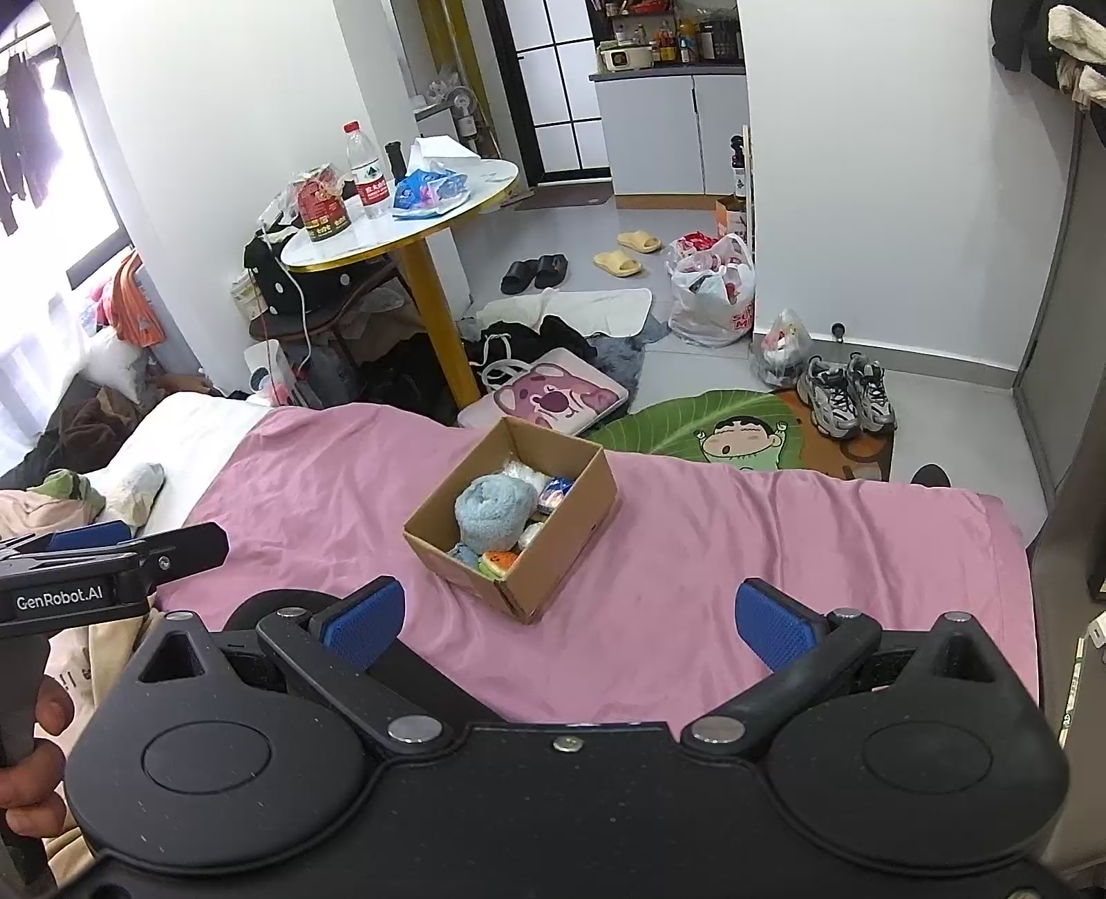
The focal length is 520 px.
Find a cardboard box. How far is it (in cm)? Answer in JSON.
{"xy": [524, 594], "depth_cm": 50.9}
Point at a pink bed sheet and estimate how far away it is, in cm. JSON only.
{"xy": [316, 494], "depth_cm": 75.8}
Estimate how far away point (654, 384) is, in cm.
149.3
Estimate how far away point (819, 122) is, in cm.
96.9
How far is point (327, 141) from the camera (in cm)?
135.9
